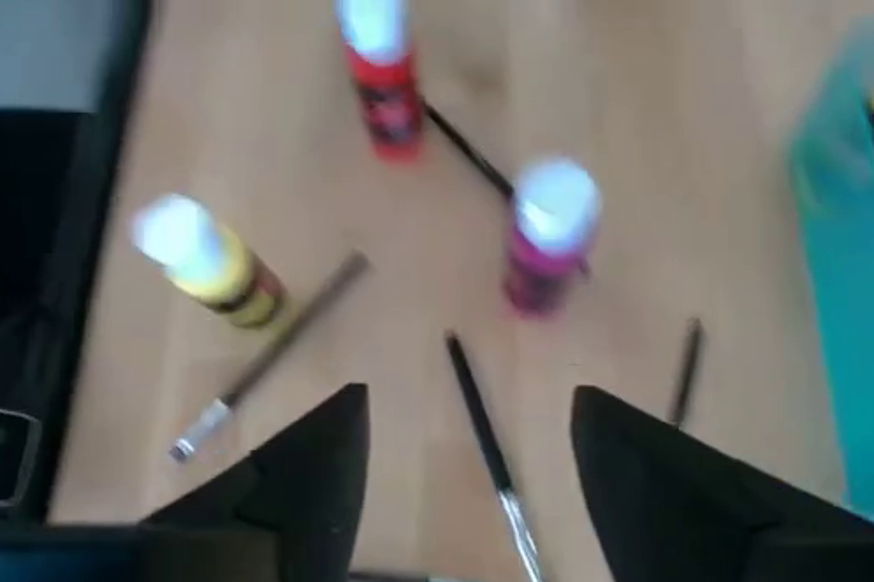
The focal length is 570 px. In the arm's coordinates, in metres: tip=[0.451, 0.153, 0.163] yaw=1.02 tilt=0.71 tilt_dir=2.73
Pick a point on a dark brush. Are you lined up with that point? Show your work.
Dark brush: pixel (491, 461)
Going straight down, the gripper lands at: (486, 472)
Gap right in the image ≈ 0.003 m
Gap up in the image ≈ 0.004 m
Image right, in the arm's axes = (cos(yaw), sin(yaw)) = (cos(1.02), sin(1.02)) = (0.523, 0.852)
Image up, in the arm's axes = (-sin(yaw), cos(yaw)) = (-0.852, 0.523)
Move = gap right × image right + gap up × image up = 0.003 × (0.523, 0.852) + 0.004 × (-0.852, 0.523) = (-0.002, 0.005) m
Target = tip + move = (0.451, 0.153) + (-0.002, 0.005) = (0.449, 0.158) m
Length of the move = √((-0.002)² + 0.005²) = 0.005 m
Lined up (within 0.02 m)? 0.005 < 0.02, so yes
